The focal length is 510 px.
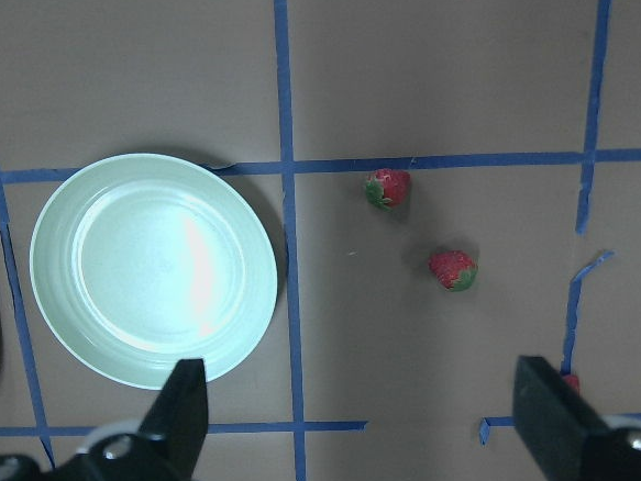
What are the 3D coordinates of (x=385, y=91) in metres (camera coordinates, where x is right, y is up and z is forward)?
(0.049, 0.114, 0.393)

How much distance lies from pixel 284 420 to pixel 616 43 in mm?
408

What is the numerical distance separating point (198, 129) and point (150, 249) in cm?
10.7

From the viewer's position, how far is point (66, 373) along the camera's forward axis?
45.6cm

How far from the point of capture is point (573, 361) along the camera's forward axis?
444mm

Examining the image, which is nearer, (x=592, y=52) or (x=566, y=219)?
(x=592, y=52)

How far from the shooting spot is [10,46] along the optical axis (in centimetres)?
39.0

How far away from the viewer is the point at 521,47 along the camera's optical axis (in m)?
0.383

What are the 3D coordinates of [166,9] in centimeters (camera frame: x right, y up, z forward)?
(-11.4, 17.1, 38.2)

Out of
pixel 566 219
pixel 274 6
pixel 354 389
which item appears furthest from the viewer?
pixel 354 389

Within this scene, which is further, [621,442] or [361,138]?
[361,138]

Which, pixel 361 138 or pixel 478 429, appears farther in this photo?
pixel 478 429

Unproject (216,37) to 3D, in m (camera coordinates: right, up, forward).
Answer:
(-0.078, 0.152, 0.386)

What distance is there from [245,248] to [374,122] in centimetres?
14.3

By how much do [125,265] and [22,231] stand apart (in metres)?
0.090

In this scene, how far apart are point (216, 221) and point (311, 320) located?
116 millimetres

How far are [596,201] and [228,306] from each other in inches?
12.26

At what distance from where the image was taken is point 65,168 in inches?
16.21

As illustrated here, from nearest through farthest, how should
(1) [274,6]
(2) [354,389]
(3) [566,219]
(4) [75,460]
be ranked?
(4) [75,460] → (1) [274,6] → (3) [566,219] → (2) [354,389]

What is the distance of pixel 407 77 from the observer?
0.390m

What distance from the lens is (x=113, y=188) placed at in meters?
0.406

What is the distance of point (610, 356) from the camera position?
0.442 m

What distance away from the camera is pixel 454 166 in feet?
1.331
